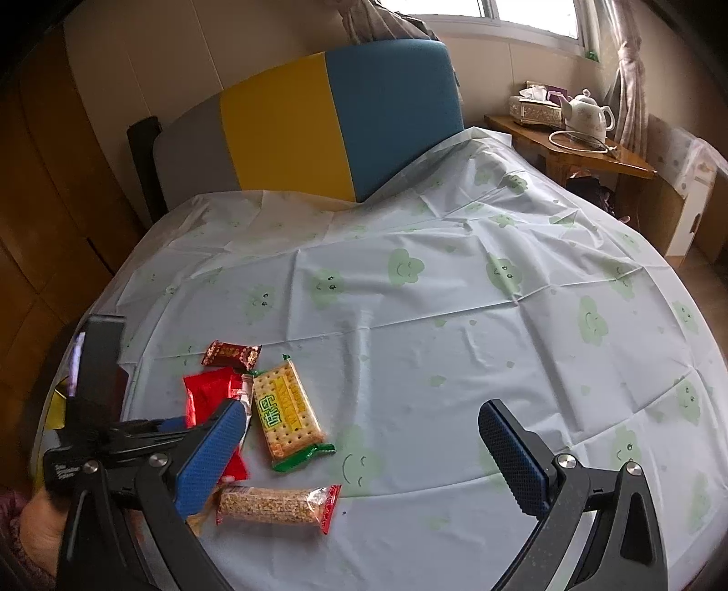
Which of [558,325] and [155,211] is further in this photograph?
[155,211]

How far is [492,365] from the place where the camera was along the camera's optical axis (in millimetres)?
235

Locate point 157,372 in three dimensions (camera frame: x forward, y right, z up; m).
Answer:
(0.305, -0.282, -0.074)

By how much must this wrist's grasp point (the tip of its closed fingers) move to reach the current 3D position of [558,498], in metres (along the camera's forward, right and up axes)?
(-0.082, 0.049, -0.010)

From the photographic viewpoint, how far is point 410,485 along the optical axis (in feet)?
0.61

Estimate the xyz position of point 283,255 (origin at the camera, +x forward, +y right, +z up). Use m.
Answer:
(0.408, -0.119, 0.096)

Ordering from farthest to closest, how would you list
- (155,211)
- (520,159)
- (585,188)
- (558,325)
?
(155,211) → (585,188) → (520,159) → (558,325)

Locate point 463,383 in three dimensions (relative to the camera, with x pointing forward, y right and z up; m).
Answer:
(0.231, 0.090, -0.058)

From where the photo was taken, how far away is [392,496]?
18.2 cm

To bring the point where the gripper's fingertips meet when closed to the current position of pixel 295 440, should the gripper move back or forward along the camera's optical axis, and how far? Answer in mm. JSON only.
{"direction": "forward", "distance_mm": 81}

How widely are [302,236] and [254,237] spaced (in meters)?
0.13

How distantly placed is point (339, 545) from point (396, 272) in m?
0.29

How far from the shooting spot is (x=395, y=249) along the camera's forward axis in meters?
0.36

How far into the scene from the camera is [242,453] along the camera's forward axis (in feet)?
0.73

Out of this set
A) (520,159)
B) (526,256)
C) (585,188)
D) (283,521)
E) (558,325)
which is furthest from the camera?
(585,188)

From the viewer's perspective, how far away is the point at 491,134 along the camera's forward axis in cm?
63.6

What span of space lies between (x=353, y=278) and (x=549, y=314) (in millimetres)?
233

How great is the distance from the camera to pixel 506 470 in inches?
3.10

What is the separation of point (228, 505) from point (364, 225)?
0.64 m

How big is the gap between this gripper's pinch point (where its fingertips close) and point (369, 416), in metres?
0.11

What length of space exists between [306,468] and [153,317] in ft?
1.29

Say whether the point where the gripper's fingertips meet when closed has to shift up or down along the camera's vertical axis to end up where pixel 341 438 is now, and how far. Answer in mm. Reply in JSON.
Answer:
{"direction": "down", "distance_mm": 66}

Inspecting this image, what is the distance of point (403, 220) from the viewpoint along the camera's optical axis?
2.006 feet

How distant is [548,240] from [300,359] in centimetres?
36.0

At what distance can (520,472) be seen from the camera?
0.226ft

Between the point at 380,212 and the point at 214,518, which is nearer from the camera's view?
the point at 214,518
